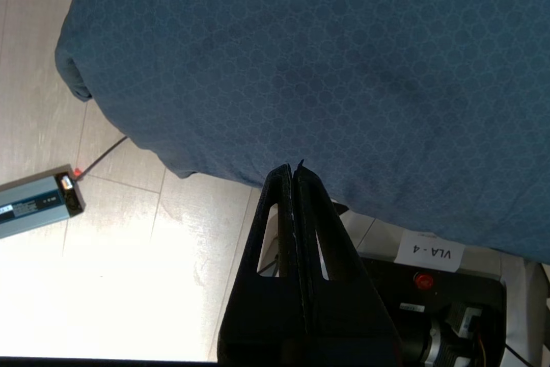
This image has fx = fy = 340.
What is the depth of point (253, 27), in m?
0.164
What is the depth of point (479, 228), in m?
0.231
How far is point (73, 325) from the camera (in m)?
0.812
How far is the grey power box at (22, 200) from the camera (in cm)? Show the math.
Physical size ≈ 9.9 cm
Edges: (18, 185), (31, 228)
Size in pixels = √((31 - 18)² + (228 - 185)²) = 45 px
Distance = focal length · physical size / size in pixels = 340 · 9.9 / 45 = 74.8 cm
